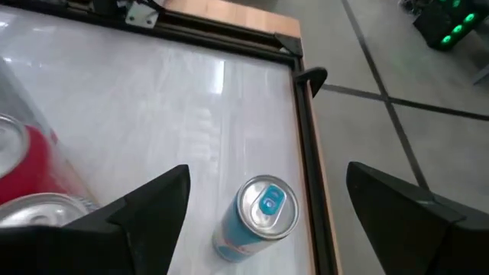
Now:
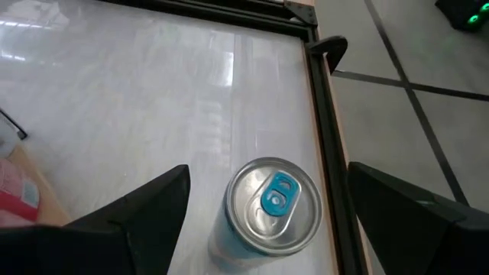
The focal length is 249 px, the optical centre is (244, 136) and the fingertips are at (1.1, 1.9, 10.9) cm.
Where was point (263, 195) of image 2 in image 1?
[261, 201]
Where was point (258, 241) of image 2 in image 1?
[258, 231]
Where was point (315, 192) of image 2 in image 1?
[295, 198]
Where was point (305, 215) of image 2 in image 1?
[288, 214]
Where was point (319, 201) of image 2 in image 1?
[298, 204]
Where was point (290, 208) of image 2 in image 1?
[279, 209]
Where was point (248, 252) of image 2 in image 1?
[251, 238]
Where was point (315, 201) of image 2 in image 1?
[295, 204]
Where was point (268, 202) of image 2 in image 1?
[264, 205]
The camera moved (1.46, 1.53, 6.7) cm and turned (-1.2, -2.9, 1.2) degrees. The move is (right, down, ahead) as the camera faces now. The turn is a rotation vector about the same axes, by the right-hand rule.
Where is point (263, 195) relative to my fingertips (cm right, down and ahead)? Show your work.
In image 1: (261, 201)
Lens distortion: small
Corrected for the turn = (261, 201) rotated by (1.2, 2.9, -1.2) degrees = (275, 195)
Parallax in x = 275 - 263 = 12 px
Pixels from centre = 275 - 244 = 31 px
Depth = (focal length * move right - pixels from centre * move ahead) / parallax = (249 * 1.46 - 31 * 6.7) / 12 = (363.54 - 207.7) / 12 = 155.84 / 12 = 13.0 cm
Right of the camera = (x - centre x) * depth / focal length = (263 - 244) * 13.0 / 249 = 1.0 cm
Down from the camera = (y - centre y) * depth / focal length = (195 - 136) * 13.0 / 249 = 3.1 cm
From the fingertips = (right, down, depth) - fingertips = (1.0, 3.1, 13.0) - (1.1, 1.9, 10.9) = (-0.1, 1.2, 2.1) cm
Between the fingers? no
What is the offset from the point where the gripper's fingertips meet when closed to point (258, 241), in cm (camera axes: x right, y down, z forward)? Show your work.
In image 1: (258, 231)
Lens distortion: small
Corrected for the turn = (258, 231) rotated by (1.2, 2.9, -1.2) degrees = (272, 225)
Parallax in y = 225 - 241 = -16 px
Pixels from centre = 225 - 136 = 89 px
Depth = (focal length * move down - pixels from centre * move ahead) / parallax = (249 * 1.53 - 89 * 6.7) / (-16) = (380.97 - 596.3) / (-16) = -215.33 / (-16) = 13.5 cm
Right of the camera = (x - centre x) * depth / focal length = (258 - 244) * 13.5 / 249 = 0.8 cm
Down from the camera = (y - centre y) * depth / focal length = (241 - 136) * 13.5 / 249 = 5.7 cm
From the fingertips = (right, down, depth) - fingertips = (0.8, 5.7, 13.5) - (1.1, 1.9, 10.9) = (-0.3, 3.8, 2.6) cm
Between the fingers? no
